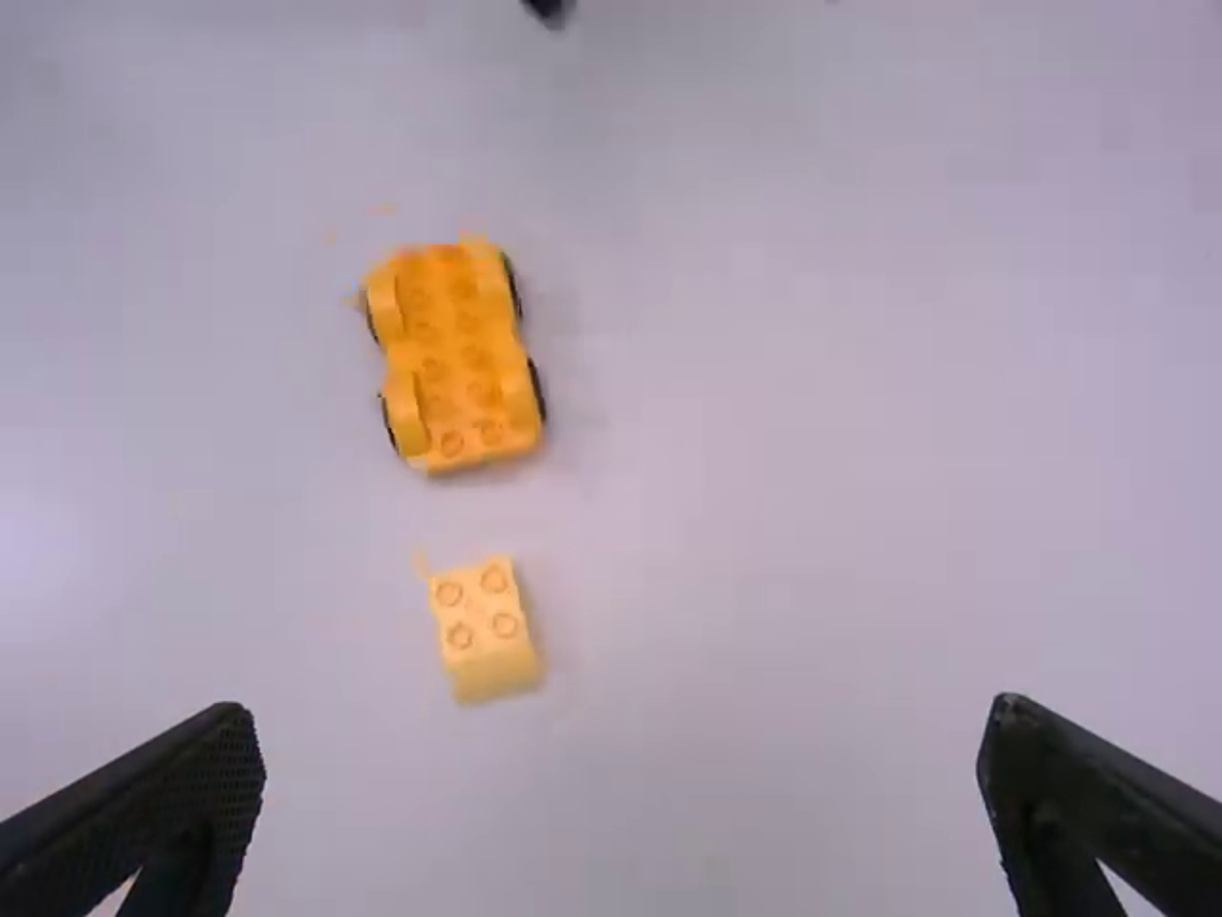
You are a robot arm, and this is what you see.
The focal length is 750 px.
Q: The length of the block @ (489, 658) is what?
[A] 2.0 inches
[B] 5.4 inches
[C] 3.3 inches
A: [A] 2.0 inches
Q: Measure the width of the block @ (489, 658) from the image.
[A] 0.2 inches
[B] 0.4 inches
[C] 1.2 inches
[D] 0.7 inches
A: [C] 1.2 inches
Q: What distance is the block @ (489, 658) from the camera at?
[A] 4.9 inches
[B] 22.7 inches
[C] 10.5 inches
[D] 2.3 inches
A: [C] 10.5 inches
